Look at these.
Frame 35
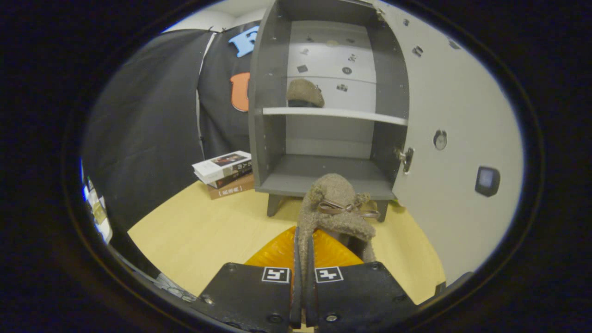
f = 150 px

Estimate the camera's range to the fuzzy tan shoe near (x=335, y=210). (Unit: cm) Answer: Around 14 centimeters.
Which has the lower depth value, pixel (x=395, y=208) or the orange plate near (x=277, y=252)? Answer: The orange plate near (x=277, y=252).
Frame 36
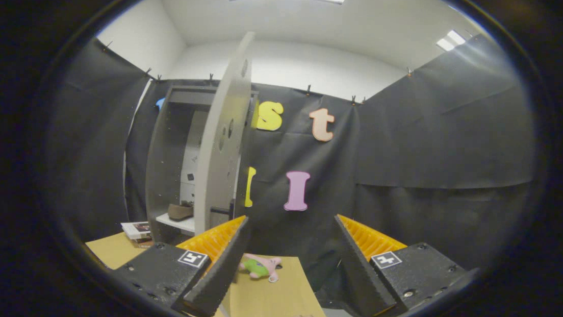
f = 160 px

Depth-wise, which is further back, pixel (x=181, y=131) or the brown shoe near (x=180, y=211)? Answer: Pixel (x=181, y=131).
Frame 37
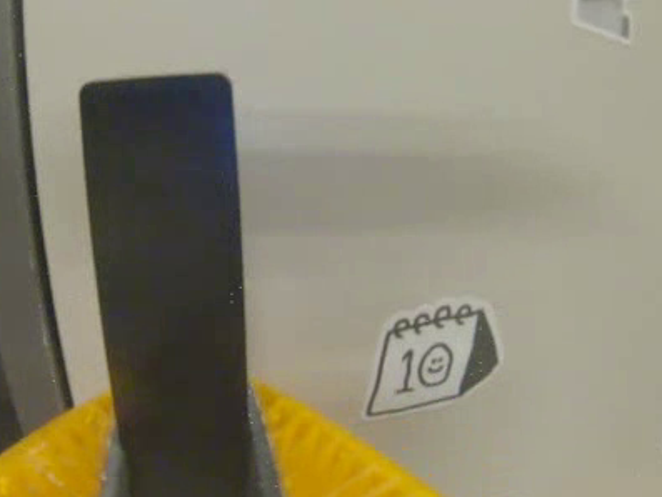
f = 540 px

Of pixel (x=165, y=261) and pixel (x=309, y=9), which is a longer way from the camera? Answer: Pixel (x=309, y=9).
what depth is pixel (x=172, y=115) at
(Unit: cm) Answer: Around 9 centimeters.
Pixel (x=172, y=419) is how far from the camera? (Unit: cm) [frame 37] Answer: Around 11 centimeters.
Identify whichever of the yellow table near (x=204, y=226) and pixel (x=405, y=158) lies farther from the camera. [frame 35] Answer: The yellow table near (x=204, y=226).
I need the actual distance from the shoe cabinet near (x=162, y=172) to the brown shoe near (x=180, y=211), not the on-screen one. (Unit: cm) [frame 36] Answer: Around 21 centimeters.
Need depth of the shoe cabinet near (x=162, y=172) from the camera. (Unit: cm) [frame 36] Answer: Around 60 centimeters.
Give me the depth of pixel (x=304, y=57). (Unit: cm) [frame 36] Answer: Around 126 centimeters.
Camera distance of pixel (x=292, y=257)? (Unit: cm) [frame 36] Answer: Around 97 centimeters.
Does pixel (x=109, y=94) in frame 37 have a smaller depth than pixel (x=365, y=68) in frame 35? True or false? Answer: True.
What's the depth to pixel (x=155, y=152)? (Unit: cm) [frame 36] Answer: Around 52 centimeters.
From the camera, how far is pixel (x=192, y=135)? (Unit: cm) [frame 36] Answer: Around 81 centimeters.
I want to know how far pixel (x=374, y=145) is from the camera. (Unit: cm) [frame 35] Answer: Around 51 centimeters.
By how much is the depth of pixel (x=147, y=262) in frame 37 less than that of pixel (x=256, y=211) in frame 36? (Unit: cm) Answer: 94 centimeters.
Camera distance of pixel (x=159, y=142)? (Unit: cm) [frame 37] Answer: Around 9 centimeters.
